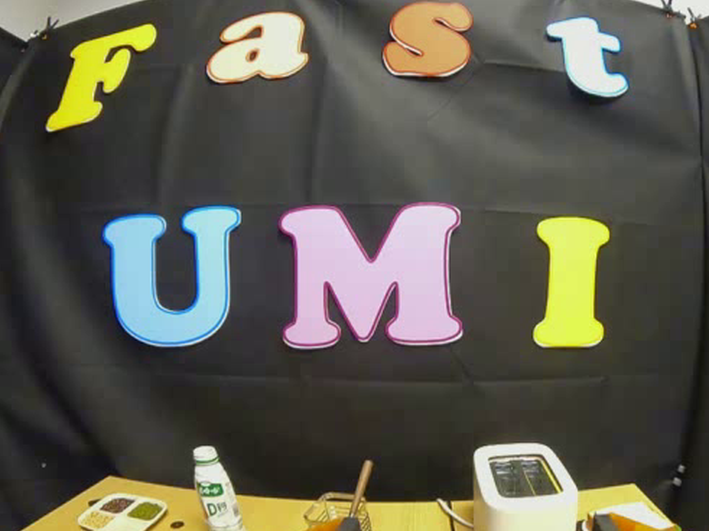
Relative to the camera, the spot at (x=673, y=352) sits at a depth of 0.836 metres.
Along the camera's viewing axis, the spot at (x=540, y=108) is 0.934 metres out.
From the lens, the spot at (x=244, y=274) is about 0.934 metres away.
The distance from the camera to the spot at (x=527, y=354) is 0.869 metres.
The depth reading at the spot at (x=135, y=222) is 0.947 metres.
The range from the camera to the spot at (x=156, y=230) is 0.950 metres.
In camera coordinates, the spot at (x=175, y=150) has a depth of 0.964 metres.
